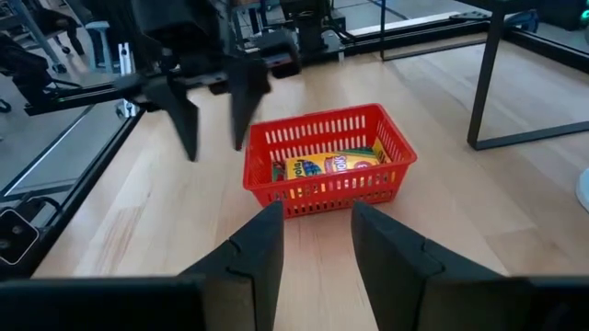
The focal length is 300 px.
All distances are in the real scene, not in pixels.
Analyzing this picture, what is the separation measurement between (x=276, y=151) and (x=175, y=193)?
0.438 feet

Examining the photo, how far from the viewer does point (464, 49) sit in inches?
22.46

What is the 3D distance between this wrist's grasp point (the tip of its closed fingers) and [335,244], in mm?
170

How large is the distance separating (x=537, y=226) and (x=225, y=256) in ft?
0.95

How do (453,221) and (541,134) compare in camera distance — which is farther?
(541,134)

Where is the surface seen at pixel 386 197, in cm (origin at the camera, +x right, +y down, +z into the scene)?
(9.1, 3.3, 29.2)

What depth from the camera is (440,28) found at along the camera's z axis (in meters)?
0.63

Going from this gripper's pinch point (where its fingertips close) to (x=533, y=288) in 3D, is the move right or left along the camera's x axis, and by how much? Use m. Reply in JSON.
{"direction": "right", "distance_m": 0.019}

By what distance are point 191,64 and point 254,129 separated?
94 millimetres

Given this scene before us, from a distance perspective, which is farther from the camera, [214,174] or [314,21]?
[314,21]

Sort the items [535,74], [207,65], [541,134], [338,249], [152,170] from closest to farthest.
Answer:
[338,249] → [207,65] → [541,134] → [152,170] → [535,74]

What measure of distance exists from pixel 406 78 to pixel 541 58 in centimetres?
21.8

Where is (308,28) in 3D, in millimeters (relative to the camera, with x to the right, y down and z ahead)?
(31, -272, 602)

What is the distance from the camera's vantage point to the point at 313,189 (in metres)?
0.27

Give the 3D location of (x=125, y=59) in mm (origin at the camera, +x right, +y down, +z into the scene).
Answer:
(-328, -205, 583)

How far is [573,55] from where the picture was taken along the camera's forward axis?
454mm

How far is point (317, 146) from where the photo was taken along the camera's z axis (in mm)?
357

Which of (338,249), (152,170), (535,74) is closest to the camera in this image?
(338,249)

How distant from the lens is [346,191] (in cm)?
27.8

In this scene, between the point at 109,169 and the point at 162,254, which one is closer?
the point at 162,254

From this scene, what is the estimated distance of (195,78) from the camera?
0.29 m

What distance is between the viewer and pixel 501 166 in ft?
1.02

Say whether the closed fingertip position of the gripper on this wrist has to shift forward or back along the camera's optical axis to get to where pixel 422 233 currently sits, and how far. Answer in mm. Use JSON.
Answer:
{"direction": "forward", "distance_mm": 154}

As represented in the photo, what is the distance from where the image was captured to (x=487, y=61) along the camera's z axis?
282mm

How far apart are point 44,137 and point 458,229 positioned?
10.963 feet

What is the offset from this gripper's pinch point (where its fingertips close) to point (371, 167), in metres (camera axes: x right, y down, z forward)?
(0.057, -0.015, 0.150)

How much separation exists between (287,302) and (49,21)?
5.43m
